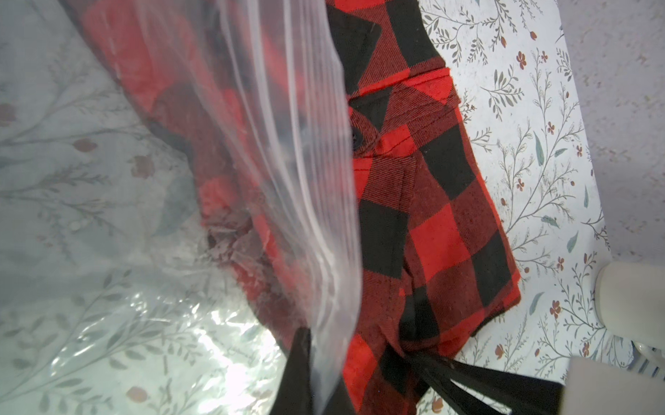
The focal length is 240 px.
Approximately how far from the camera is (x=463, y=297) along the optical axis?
19.1 cm

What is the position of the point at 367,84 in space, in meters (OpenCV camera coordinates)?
(0.023, -0.077, 0.161)

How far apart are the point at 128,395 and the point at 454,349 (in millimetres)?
203

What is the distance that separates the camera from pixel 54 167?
0.10 meters

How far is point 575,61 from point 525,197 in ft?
0.85

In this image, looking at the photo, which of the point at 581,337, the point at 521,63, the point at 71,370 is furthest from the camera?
the point at 581,337

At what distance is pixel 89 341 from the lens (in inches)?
3.96

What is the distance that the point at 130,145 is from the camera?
0.11 metres

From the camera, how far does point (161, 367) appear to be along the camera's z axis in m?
0.11

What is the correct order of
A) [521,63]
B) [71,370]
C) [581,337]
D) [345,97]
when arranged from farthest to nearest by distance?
[581,337] → [521,63] → [345,97] → [71,370]

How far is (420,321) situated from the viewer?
18.0 cm

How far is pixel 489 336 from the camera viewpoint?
229mm

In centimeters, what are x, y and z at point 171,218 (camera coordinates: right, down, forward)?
(-8.1, 0.5, 11.5)

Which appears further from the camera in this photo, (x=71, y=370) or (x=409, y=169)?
(x=409, y=169)

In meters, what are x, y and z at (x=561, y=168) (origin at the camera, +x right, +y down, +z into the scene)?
(0.263, -0.043, 0.295)

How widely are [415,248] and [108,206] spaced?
17.9 cm

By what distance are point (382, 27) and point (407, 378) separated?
0.23m

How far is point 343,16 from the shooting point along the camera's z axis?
15.7cm

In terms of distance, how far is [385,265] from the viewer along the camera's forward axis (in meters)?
0.16

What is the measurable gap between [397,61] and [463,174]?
0.10m

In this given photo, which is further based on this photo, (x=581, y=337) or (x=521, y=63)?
(x=581, y=337)

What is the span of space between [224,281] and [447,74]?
21.2 centimetres
